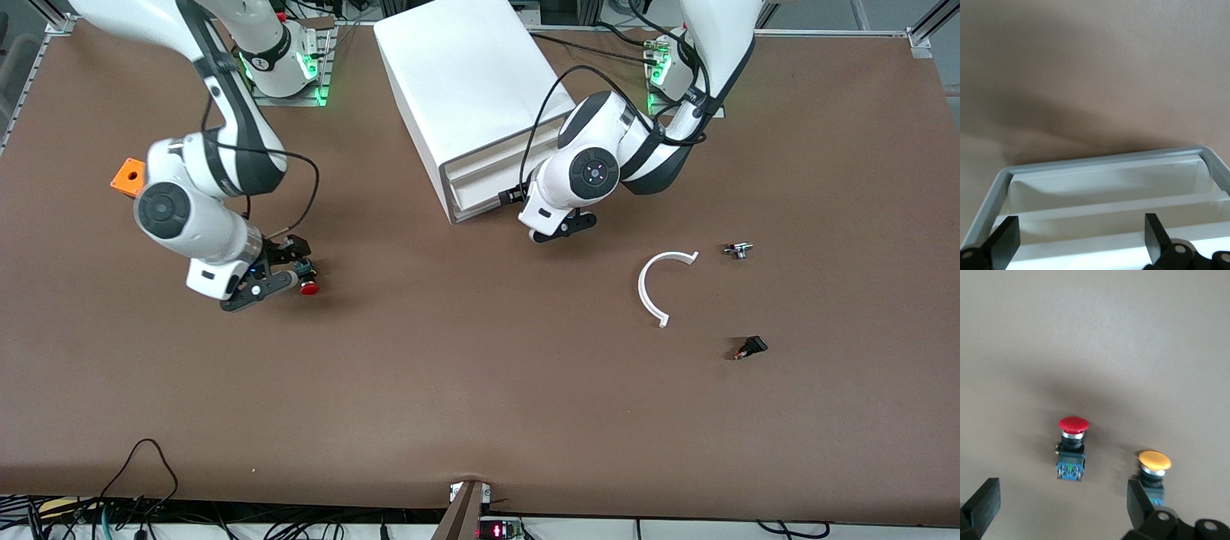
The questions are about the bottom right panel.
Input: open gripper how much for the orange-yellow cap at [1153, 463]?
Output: 41 mm
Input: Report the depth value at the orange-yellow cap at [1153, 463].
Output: 272 mm
